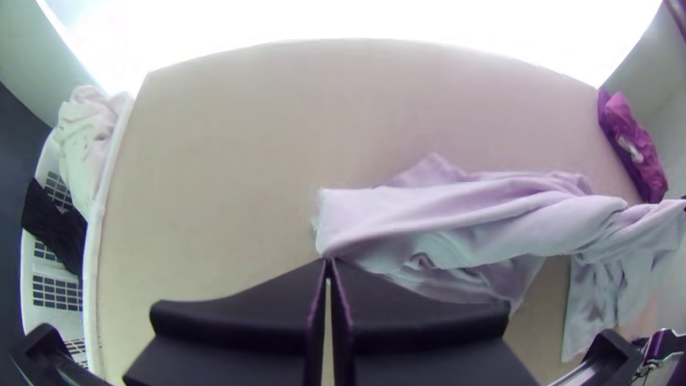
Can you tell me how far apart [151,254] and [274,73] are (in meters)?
0.298

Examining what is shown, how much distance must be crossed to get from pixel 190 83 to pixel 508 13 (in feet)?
2.555

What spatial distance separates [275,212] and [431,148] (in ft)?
0.650

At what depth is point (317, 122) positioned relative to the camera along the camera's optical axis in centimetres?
31.1

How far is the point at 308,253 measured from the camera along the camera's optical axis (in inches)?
10.06

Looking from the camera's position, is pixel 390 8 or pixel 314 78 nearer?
pixel 314 78

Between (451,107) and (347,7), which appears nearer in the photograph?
(451,107)

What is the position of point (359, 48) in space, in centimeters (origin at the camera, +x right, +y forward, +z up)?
(2.8, 36.4, 22.8)

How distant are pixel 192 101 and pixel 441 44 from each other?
1.384ft

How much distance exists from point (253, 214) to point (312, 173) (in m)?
0.078

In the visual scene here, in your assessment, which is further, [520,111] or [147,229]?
[520,111]

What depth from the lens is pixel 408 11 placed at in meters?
0.515

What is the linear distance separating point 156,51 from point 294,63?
50.2 centimetres

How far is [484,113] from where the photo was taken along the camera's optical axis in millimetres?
329

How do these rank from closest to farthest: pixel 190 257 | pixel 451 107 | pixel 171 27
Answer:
pixel 190 257, pixel 451 107, pixel 171 27

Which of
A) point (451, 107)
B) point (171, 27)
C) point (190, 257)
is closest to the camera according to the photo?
point (190, 257)

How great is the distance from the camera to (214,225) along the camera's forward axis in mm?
261

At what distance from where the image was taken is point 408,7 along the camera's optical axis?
503mm

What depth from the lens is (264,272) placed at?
247mm

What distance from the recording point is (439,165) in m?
0.293

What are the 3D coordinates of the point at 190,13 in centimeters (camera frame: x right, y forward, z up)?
(-35.8, 43.4, 43.8)

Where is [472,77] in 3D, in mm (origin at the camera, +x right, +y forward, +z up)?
(213, 355, 187)

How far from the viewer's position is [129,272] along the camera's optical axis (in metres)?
0.233
